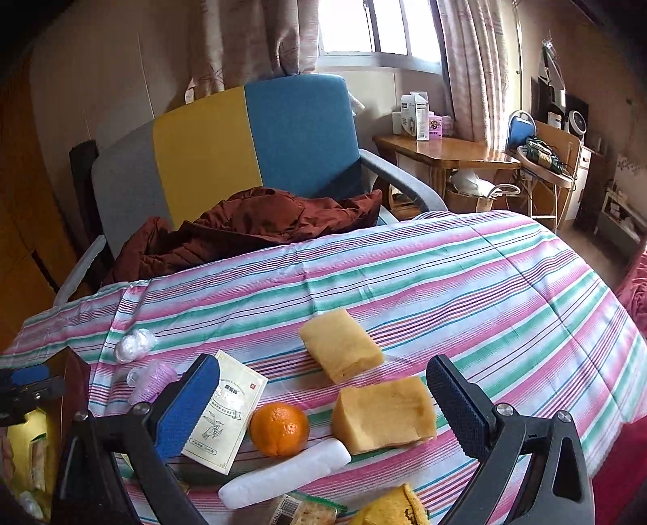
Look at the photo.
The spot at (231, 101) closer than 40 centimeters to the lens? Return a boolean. False
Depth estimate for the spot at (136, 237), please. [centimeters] It's 48.7 centimeters away.
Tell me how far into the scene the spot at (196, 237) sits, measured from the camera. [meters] About 0.482 meters.
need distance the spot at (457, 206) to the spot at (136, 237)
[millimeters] The distance is about 1066 millimeters.
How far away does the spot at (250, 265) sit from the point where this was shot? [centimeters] I'd say 38.6 centimeters.
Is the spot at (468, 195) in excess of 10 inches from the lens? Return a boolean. True
